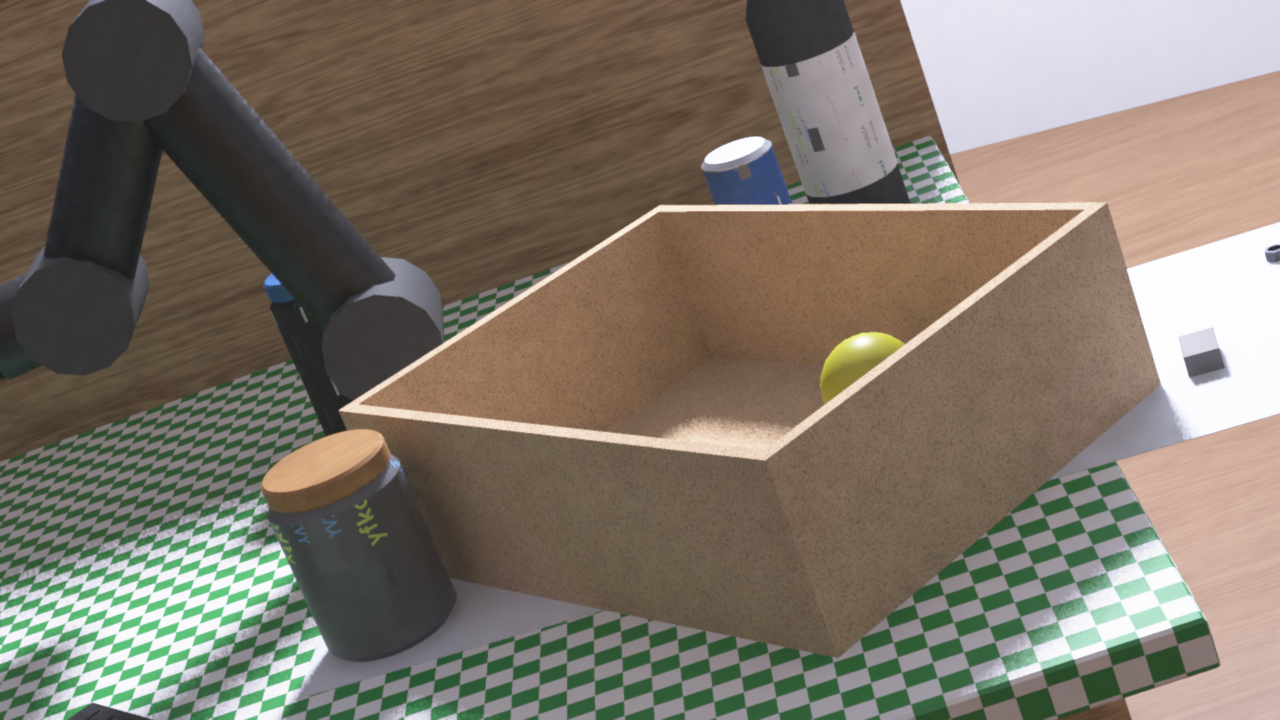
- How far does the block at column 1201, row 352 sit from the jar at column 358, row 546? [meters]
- They're about 0.51 m apart.
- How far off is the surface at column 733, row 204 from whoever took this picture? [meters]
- The surface at column 733, row 204 sits about 1.65 m away.
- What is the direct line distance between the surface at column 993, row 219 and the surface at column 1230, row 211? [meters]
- Roughly 1.97 m in a straight line.
